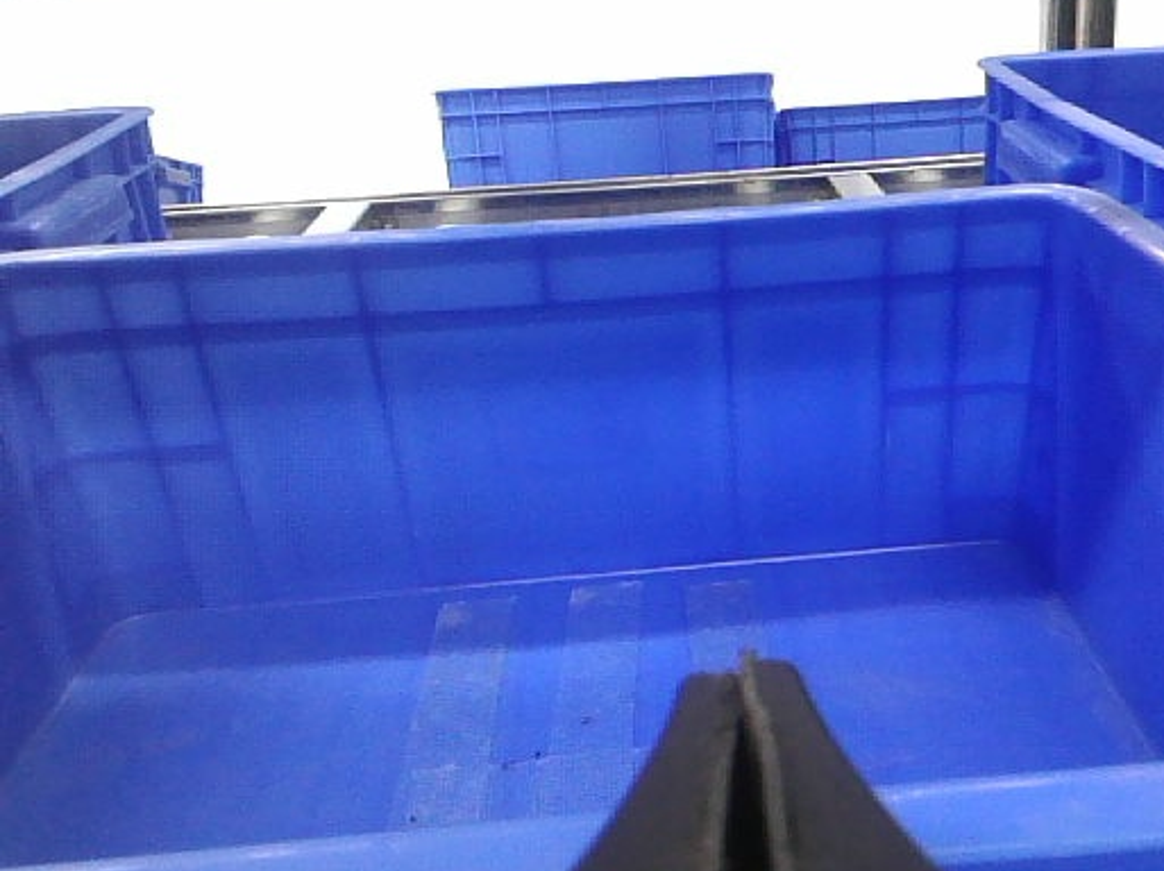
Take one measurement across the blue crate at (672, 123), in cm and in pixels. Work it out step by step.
True span ~ 36.9 cm
Opposite edges: (443, 139), (771, 120)
Span in the image = sqrt((771 - 443)**2 + (139 - 120)**2) = 329 px
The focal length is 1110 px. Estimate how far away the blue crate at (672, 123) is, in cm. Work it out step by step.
Depth = focal length * true span / span in the image = 1110 * 36.9 / 329 = 124.5 cm
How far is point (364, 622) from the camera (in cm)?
45.2
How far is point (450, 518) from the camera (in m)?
0.456
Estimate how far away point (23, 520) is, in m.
0.408
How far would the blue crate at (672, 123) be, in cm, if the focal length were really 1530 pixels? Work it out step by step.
Depth = focal length * true span / span in the image = 1530 * 36.9 / 329 = 171.6 cm
